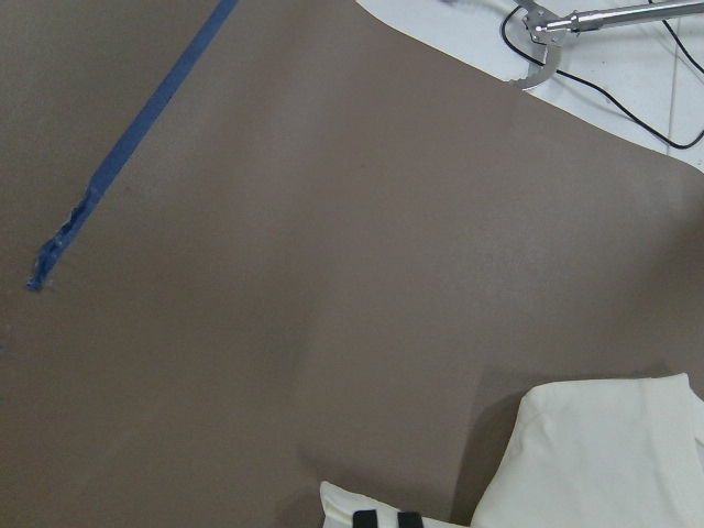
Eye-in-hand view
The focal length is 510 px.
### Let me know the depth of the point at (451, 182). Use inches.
12.6in

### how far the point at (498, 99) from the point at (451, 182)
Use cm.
8.3cm

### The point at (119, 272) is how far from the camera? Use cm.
25.2cm

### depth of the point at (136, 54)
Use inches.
11.8in

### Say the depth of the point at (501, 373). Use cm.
27.9cm

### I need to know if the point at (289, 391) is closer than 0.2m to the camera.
nope

